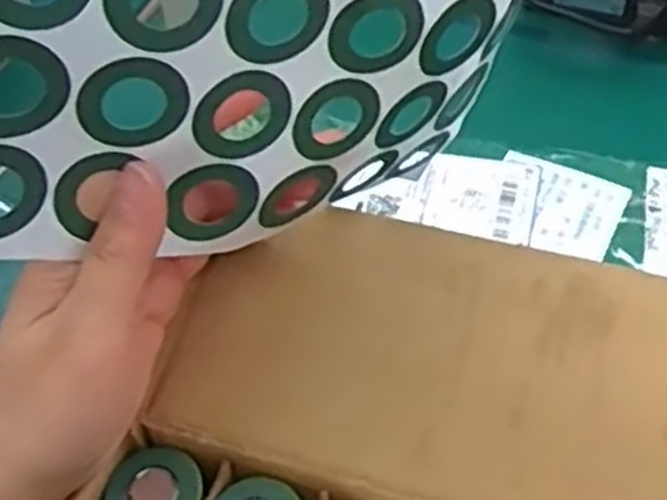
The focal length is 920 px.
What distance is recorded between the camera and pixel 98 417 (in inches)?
11.17

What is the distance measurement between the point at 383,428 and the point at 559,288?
0.261 ft

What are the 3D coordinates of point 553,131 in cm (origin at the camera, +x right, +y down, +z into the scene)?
(18.3, -9.9, 75.6)

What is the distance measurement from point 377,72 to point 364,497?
141 millimetres

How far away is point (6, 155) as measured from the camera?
0.836ft

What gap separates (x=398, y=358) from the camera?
32.5 cm

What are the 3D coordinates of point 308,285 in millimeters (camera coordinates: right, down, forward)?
(-9, 13, 339)

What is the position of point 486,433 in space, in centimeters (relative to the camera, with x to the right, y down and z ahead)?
(5.0, 6.0, 30.8)

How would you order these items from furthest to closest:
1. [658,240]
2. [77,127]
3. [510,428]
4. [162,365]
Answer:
[658,240] > [162,365] > [510,428] > [77,127]

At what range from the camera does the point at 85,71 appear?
0.25 metres

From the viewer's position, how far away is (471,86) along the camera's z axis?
345 mm

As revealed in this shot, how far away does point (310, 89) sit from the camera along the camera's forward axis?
28.1cm

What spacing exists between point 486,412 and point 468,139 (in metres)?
0.50

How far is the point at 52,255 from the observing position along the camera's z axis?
28.4cm

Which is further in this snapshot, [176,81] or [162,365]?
[162,365]

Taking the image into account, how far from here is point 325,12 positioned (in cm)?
26.4

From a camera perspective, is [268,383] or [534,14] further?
[534,14]

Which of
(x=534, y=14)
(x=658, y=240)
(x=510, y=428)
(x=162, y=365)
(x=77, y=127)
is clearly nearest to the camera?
(x=77, y=127)

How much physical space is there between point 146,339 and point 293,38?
0.12 meters

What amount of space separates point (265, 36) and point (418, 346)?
0.413 ft

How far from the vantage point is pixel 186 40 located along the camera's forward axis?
0.25 metres

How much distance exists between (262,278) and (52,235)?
8.9cm

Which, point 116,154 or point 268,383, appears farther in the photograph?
point 268,383
